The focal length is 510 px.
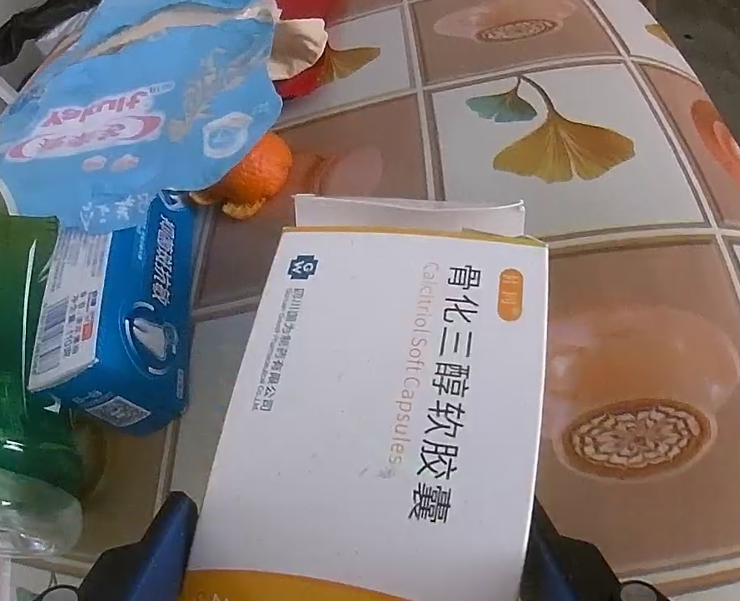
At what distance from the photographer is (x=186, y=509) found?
0.322 feet

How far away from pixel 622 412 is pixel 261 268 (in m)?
0.134

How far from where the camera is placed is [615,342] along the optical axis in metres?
0.133

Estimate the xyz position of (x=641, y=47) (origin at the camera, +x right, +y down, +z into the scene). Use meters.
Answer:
(0.128, -0.124, 0.199)

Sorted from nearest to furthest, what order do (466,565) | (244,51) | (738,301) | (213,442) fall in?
(466,565) < (738,301) < (213,442) < (244,51)

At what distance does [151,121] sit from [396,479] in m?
0.167

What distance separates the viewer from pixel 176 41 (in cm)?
19.4

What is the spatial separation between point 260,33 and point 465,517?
18.3 centimetres

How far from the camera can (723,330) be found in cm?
12.4

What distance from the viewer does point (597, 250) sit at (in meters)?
0.150

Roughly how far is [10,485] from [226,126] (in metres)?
0.137

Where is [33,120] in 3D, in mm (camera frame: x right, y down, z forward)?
(-161, -95, 201)

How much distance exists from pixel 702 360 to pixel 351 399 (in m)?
0.099

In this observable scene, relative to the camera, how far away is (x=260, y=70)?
0.170m

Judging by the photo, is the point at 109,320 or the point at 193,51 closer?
the point at 109,320

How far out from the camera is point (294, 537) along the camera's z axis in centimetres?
9.2

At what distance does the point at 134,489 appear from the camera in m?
0.158

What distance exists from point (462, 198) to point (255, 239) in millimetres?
82

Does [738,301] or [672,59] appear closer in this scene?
[738,301]

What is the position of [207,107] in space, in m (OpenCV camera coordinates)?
(-0.058, -0.072, 0.173)

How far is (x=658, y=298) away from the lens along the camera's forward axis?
0.135 meters

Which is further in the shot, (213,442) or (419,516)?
(213,442)

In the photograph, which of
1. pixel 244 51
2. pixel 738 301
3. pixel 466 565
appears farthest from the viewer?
pixel 244 51
